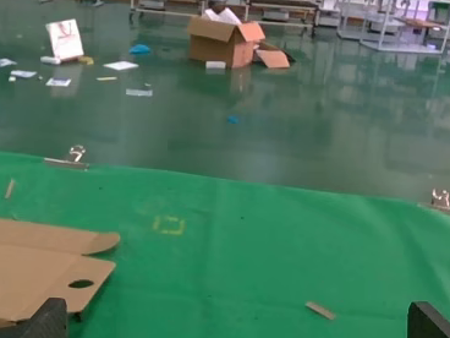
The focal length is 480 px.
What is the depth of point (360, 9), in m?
5.690
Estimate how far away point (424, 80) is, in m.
4.558
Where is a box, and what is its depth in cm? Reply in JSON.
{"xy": [215, 42], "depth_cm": 426.2}
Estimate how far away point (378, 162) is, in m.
2.868
